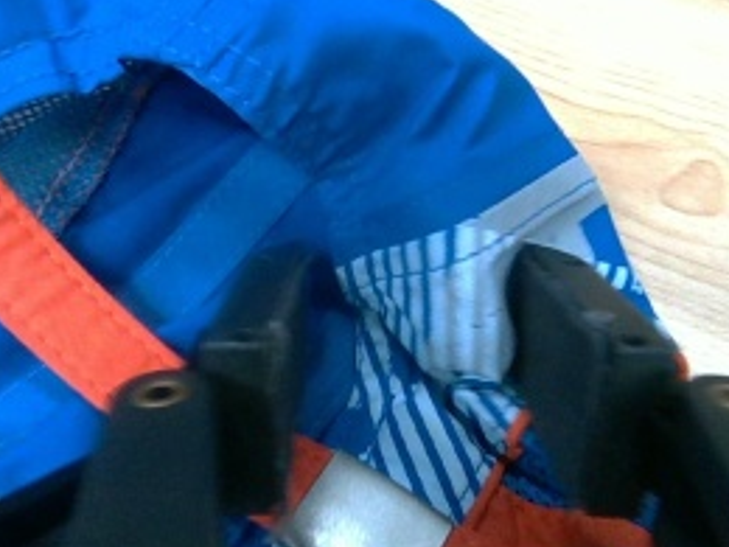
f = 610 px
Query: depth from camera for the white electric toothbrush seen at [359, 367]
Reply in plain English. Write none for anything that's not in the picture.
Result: none
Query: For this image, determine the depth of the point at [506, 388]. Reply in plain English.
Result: It's roughly 0.090 metres from the lens.
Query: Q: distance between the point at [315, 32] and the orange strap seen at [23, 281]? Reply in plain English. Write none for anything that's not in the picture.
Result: roughly 0.052 metres
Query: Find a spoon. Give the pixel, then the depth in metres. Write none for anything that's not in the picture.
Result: none
